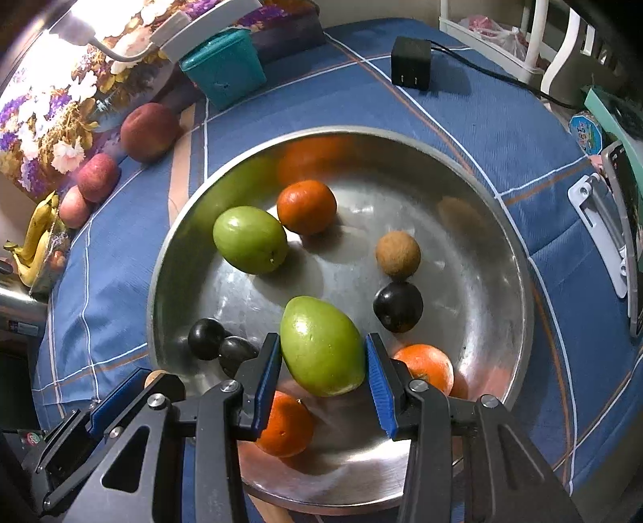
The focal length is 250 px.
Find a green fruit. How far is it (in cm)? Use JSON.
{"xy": [322, 349], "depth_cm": 10.0}
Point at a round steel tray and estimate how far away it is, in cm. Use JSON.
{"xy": [387, 180], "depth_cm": 14.5}
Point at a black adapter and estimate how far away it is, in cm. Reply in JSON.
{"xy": [407, 73], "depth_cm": 15.8}
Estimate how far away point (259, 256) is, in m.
0.131
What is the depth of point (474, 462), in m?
0.048
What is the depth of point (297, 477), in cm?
10.7
